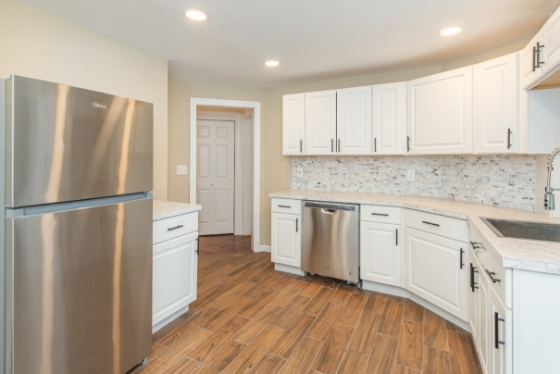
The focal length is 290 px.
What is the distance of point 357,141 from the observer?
127 inches

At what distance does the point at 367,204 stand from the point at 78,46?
109 inches

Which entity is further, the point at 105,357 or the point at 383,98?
the point at 383,98

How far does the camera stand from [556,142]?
2.07 meters

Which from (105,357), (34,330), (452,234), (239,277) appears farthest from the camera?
(239,277)

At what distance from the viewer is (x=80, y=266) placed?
1.42 m

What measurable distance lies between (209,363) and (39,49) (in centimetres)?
230

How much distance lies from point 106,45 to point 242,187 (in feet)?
10.8

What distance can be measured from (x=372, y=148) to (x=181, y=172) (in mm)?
2291

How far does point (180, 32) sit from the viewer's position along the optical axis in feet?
7.12

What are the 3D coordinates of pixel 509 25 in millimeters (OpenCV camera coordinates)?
(1704, -1212, 2170)

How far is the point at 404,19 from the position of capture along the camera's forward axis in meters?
2.03

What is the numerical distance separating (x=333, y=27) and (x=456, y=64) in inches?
62.2

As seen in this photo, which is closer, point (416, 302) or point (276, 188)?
point (416, 302)

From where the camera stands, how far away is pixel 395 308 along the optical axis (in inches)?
106

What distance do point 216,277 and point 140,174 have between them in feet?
6.25

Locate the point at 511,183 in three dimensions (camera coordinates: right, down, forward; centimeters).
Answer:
(195, -4, 259)

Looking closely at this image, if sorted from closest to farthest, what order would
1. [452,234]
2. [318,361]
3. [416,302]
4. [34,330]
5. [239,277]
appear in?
[34,330] → [318,361] → [452,234] → [416,302] → [239,277]

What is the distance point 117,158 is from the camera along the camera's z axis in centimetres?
158

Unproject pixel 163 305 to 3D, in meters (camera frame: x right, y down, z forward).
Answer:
(-0.86, 0.86, 2.19)

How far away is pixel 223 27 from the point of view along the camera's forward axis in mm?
2098

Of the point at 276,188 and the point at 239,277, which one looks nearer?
the point at 239,277

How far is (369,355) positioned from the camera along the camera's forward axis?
6.78ft
